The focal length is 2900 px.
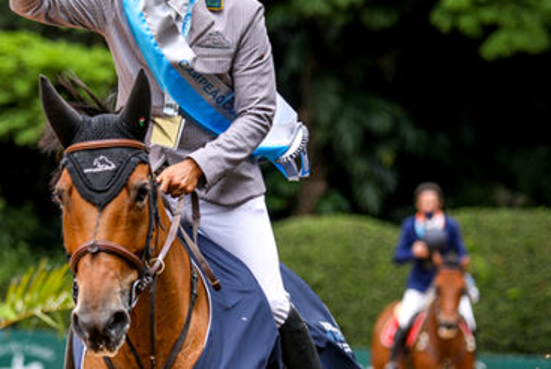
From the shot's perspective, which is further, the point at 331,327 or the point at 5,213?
the point at 5,213

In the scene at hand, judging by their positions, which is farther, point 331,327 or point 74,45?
point 74,45

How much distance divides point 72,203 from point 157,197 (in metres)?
0.52

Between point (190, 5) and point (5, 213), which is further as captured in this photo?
point (5, 213)

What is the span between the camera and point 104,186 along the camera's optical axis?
9129mm

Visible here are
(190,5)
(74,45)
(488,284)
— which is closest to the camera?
(190,5)

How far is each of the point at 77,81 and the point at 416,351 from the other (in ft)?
66.4

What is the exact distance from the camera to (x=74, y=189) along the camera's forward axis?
923 centimetres

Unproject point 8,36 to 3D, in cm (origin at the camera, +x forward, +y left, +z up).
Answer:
(5024, 464, 256)

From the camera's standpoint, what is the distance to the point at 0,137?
53.3m

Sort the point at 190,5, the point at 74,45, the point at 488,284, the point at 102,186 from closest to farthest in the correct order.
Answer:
1. the point at 102,186
2. the point at 190,5
3. the point at 488,284
4. the point at 74,45

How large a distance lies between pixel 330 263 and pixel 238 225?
34.1m

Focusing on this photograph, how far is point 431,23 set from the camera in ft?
180

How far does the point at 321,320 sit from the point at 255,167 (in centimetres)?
139

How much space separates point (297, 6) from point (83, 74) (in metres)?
5.97

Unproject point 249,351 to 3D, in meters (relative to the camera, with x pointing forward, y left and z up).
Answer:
(10.41, 0.09, -0.60)

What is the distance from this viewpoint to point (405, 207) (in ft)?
196

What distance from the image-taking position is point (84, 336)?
342 inches

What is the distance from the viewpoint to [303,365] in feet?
36.8

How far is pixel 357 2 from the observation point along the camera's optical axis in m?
53.1

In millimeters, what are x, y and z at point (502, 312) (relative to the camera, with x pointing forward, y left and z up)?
(43348, -3385, -1912)

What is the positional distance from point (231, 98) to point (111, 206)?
1941mm

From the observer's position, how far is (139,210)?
930 centimetres
